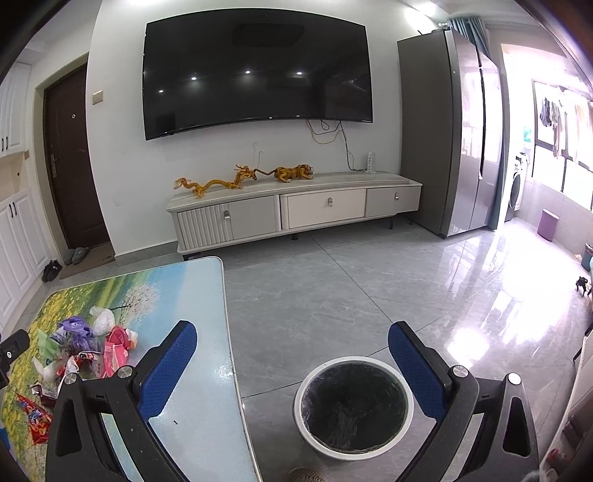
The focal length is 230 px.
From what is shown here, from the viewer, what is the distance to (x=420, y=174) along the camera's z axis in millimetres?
1588

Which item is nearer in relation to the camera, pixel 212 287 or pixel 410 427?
pixel 212 287

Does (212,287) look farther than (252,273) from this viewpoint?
No

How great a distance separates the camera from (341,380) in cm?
49.9

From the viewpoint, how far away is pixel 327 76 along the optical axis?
117.2 cm

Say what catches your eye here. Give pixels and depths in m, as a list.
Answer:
- TV cabinet (297, 211): 1.372 m
- round white bin (354, 406): 0.520 m
- grey fridge (445, 141): 1.238 m

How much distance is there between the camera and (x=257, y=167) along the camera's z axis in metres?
1.428

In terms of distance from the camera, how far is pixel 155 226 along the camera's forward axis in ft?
4.514

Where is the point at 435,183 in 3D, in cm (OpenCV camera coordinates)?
(111.9, -58.8, 146.9)

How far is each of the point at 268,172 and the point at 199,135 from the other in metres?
0.536

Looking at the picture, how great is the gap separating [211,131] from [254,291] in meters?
1.017

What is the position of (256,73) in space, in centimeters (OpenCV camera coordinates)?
(-22.1, -114.0, 104.8)

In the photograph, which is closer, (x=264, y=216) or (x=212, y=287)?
(x=212, y=287)

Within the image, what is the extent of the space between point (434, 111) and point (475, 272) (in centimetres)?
121.7

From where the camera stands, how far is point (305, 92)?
1.207m

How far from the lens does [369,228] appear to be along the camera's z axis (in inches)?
67.06

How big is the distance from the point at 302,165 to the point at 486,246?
1695 mm

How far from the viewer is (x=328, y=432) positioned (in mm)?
466
